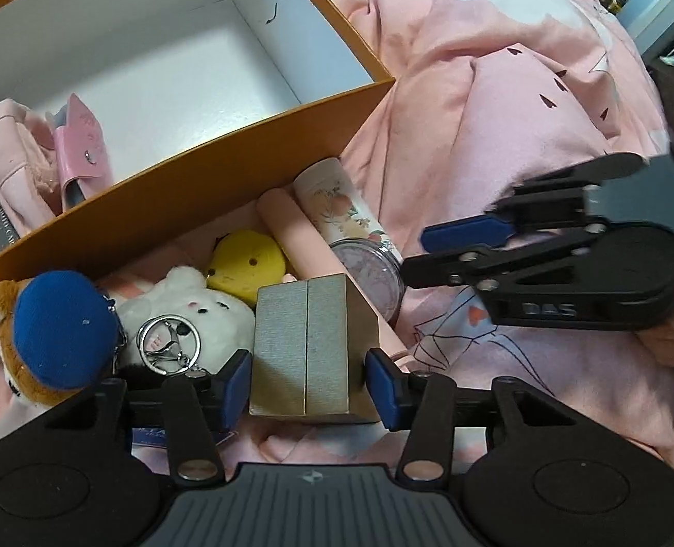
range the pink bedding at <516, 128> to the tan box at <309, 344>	20.5 centimetres
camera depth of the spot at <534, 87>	24.4 centimetres
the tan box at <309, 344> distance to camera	15.0 centimetres
